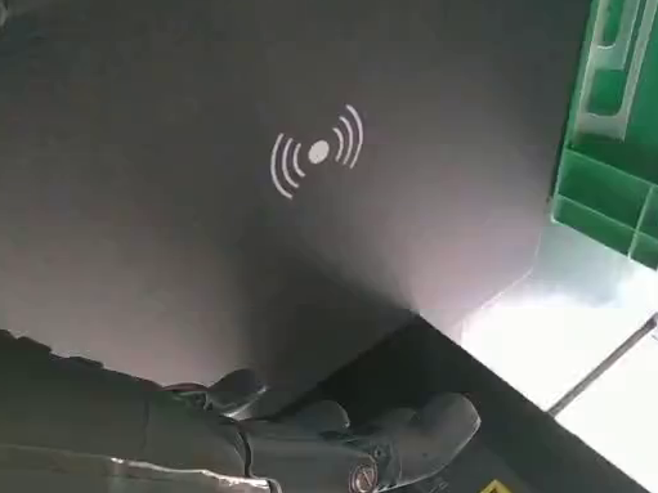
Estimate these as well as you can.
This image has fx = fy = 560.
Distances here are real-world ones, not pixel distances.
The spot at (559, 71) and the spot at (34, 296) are 0.322 metres apart.
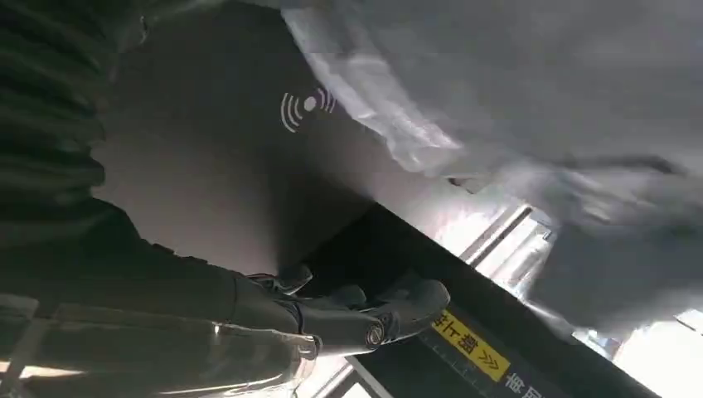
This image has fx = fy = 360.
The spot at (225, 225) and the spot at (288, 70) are 0.126 metres apart.
